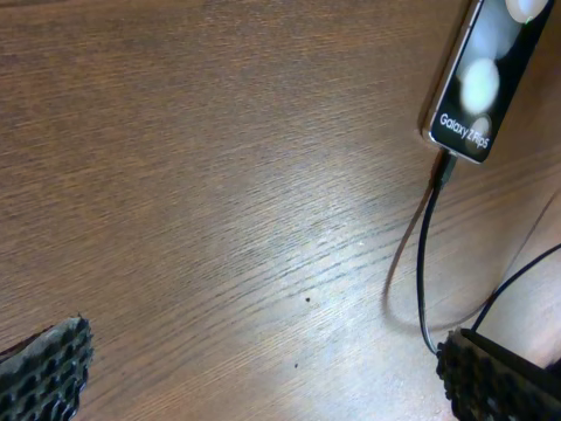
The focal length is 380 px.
Q1. As seen in the photo, which lies farther from the camera: the surface at <21, 103> or the surface at <295, 329>? Answer in a sentence.
A1. It's the surface at <295, 329>.

Q2. Which one's further back, the surface at <510, 48> or the surface at <372, 90>? Answer in a sentence.
A2. The surface at <510, 48> is farther.

Q3. What's the depth of the surface at <311, 294> in this frame, in cm? Tell me briefly.
A3. Looks like 23.5 cm.

Q4. Roughly how far is the surface at <295, 329> from the surface at <311, 180> in the actual scene, in cm? Answer in a sentence.
A4. They're about 9.5 cm apart.

Q5. What's the camera depth reading for the surface at <468, 167>, in cm? Tell me briefly.
A5. 27.8 cm, roughly.

Q6. How far from the camera would you say the surface at <311, 180> is, in cm? Tell me briefly.
A6. Somewhere near 20.8 cm.

Q7. Measure the straight-line distance from the surface at <510, 48> to the surface at <21, 103>. [cm] Tell me briefly.
A7. Just about 27.7 cm.

